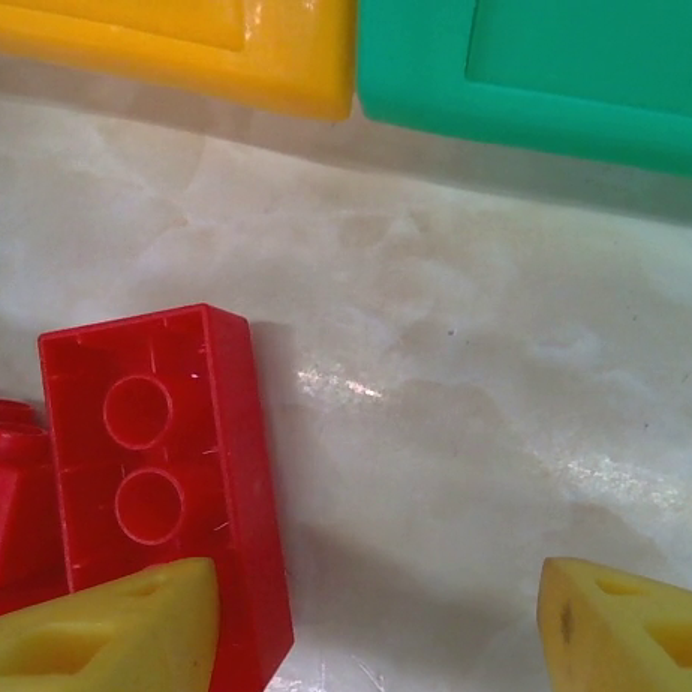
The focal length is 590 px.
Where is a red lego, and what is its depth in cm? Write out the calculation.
Pixel: (164, 480)
Endpoints: (63, 523), (272, 493)
Size in the image = √((272 - 63)² + (523 - 493)²) = 211 px
Real size ≈ 3.6 cm
Depth = focal length × real size / size in the image = 590 × 3.6 / 211 = 10.1 cm
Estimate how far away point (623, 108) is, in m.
0.077
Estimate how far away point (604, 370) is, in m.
0.110
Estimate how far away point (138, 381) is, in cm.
9.9
